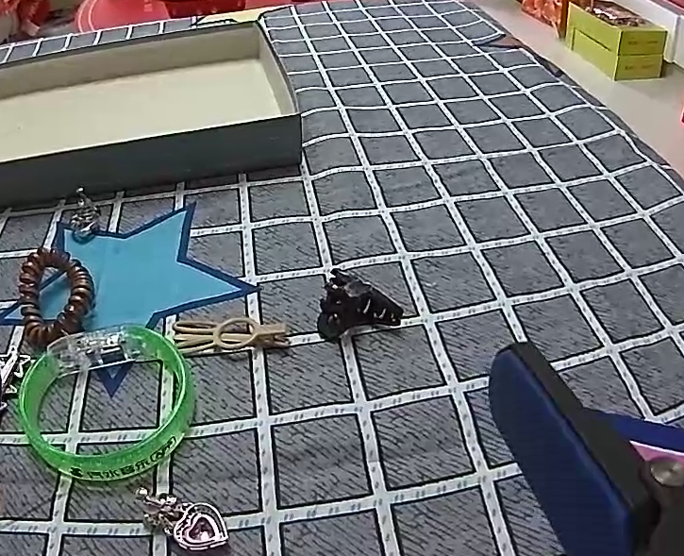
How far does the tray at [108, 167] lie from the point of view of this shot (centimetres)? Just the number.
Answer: 33.3
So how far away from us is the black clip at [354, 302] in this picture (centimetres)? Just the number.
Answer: 25.7
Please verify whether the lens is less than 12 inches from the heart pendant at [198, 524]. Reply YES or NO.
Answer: YES.
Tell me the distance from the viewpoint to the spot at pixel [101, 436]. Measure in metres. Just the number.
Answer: 0.217
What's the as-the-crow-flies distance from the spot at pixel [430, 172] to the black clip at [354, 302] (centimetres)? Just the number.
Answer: 13.8
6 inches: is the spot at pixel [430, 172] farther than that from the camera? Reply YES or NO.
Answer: YES.
